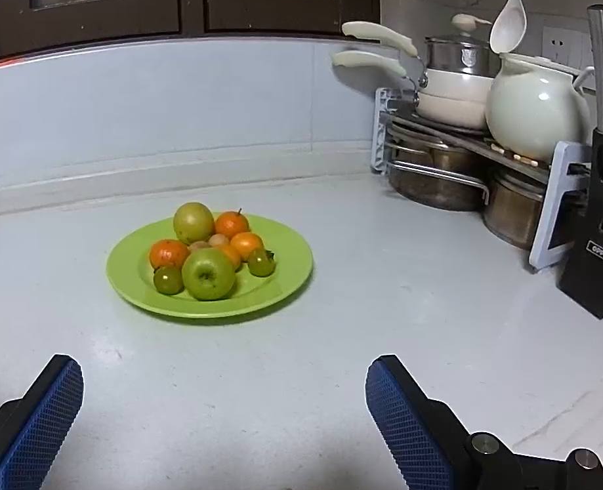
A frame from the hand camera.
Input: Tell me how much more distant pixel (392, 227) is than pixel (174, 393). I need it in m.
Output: 0.286 meters
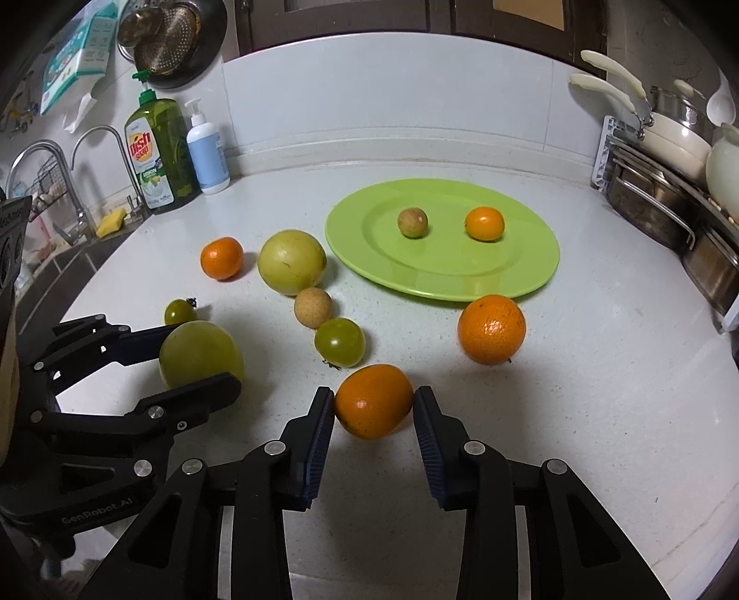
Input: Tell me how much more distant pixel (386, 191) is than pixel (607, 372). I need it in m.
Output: 0.155 meters
